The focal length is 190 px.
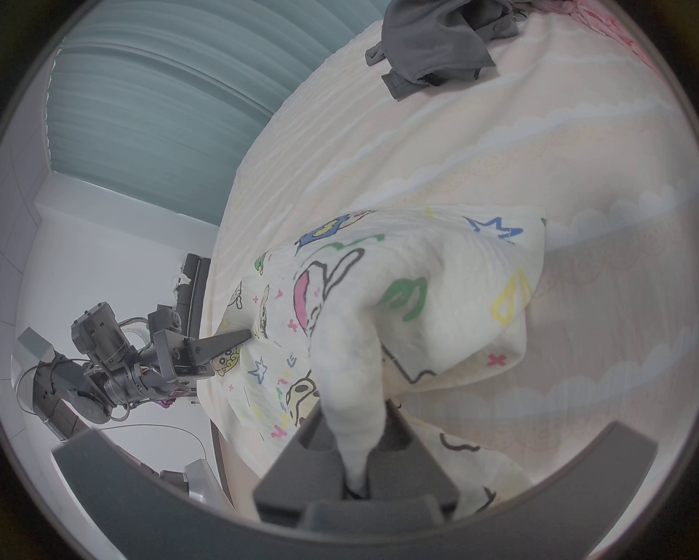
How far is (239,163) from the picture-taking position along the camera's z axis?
1.408 meters

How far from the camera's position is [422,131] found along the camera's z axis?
0.432 ft

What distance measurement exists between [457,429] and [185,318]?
2.442m

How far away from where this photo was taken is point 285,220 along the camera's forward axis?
0.267 metres

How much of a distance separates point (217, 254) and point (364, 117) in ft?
2.498

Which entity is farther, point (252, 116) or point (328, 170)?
point (252, 116)

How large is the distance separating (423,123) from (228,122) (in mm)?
1688

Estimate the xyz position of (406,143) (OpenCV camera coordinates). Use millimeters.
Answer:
(51, -121, 141)

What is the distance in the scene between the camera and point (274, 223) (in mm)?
298

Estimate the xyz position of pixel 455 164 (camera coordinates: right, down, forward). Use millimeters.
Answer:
(74, -79, 107)

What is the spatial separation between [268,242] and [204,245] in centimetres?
238.8

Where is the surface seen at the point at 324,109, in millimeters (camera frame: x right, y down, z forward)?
(-52, -354, 309)

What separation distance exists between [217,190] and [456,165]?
231.3 cm

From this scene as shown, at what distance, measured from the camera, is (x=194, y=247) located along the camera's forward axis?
1.869m

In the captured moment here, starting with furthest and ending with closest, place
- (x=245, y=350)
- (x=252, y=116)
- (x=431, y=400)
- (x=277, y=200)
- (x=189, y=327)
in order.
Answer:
(x=189, y=327) → (x=252, y=116) → (x=277, y=200) → (x=245, y=350) → (x=431, y=400)

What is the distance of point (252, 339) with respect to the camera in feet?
0.772

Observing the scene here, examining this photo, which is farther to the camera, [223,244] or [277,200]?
[223,244]

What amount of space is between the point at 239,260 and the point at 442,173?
42.6 centimetres

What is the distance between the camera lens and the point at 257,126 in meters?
1.106

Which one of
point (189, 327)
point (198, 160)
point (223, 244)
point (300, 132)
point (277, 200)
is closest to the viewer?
point (277, 200)

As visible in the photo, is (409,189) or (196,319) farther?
(196,319)

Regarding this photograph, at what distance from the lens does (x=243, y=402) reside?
176mm

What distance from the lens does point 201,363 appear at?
15.6 cm
